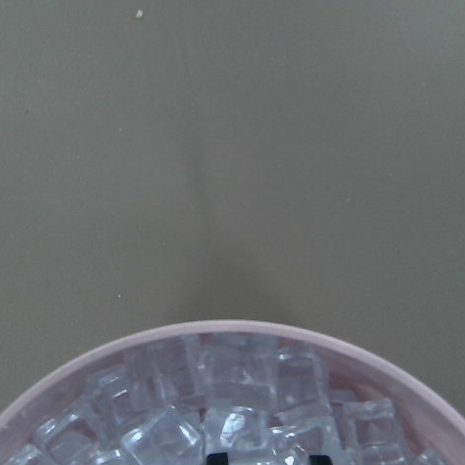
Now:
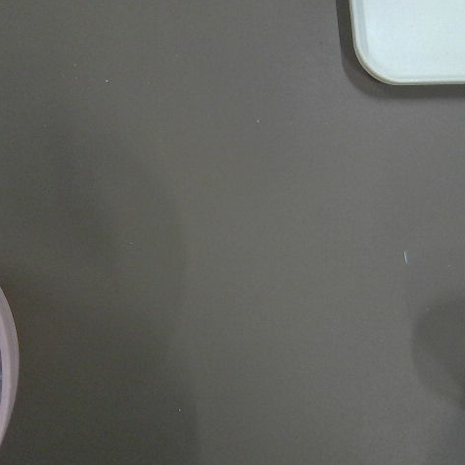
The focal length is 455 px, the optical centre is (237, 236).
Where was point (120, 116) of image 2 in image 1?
out of view
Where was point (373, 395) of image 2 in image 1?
out of view
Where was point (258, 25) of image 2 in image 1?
out of view
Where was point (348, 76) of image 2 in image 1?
out of view
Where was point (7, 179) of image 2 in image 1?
[347, 253]
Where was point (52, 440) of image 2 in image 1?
out of view
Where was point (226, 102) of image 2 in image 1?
out of view
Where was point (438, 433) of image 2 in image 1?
out of view
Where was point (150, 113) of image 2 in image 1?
out of view
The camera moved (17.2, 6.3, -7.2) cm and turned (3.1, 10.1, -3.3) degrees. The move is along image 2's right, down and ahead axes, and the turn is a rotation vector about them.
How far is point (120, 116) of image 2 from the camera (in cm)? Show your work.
In image 1: out of view, so can't triangulate
Depth by eye ≈ 32.7 cm
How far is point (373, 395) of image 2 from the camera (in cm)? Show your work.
In image 1: out of view, so can't triangulate
Depth by eye ≈ 33.6 cm
